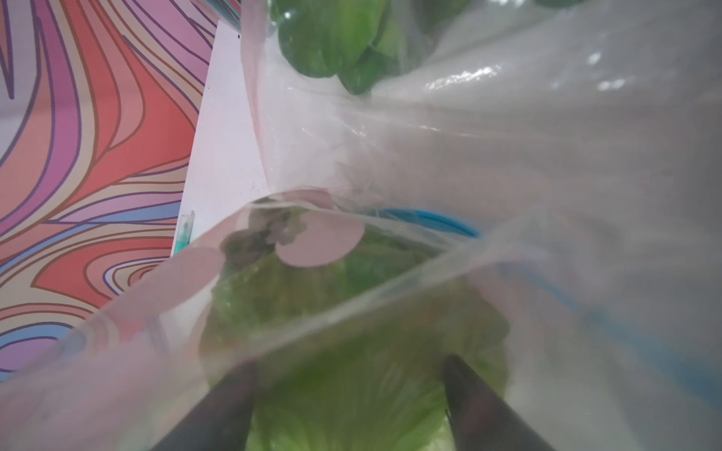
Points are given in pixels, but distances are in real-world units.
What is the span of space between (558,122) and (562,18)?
1.62 inches

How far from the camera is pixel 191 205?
1.194 ft

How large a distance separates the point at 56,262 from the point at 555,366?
22.70 inches

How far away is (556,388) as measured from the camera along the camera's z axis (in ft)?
0.346

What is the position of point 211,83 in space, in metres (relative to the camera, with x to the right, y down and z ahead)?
(-0.193, -0.185, 0.354)

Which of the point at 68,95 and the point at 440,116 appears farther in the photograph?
the point at 68,95

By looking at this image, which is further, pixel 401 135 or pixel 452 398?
pixel 401 135

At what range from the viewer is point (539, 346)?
110mm

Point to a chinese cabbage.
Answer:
(354, 391)

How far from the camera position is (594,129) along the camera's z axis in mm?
99

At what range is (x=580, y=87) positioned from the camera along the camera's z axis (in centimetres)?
10.2

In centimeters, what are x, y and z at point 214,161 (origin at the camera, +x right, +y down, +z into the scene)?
(-17.6, -7.8, 33.2)

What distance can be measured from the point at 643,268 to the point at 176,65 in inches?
20.56

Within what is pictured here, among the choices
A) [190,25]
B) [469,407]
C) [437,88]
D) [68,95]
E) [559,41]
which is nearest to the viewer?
[469,407]

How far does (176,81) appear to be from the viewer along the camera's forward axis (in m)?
0.386

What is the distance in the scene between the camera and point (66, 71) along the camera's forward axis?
310 mm

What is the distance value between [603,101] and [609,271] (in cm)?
6.1

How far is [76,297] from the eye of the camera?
1.308ft
